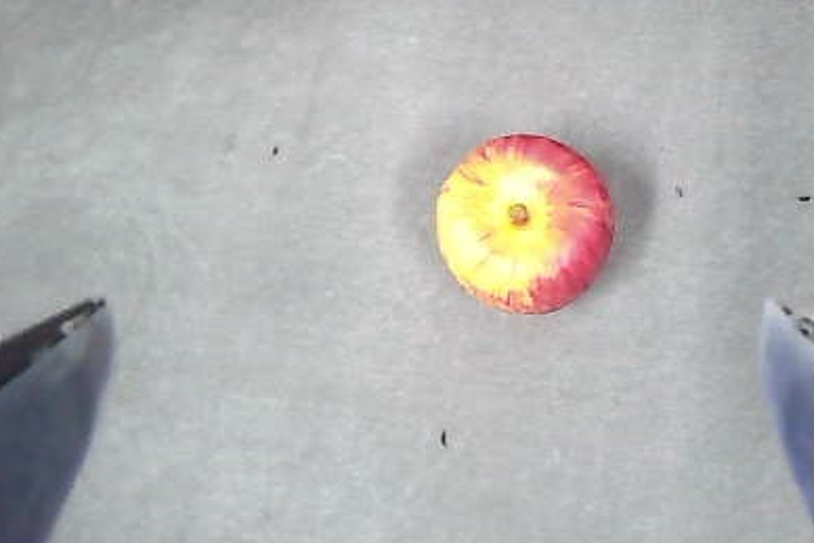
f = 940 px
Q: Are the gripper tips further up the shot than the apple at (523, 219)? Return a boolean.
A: false
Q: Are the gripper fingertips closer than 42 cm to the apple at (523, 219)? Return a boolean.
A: true
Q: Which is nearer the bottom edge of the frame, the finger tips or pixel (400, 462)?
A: pixel (400, 462)
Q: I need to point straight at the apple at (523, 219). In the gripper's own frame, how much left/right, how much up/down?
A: right by 2.6 cm, down by 8.8 cm
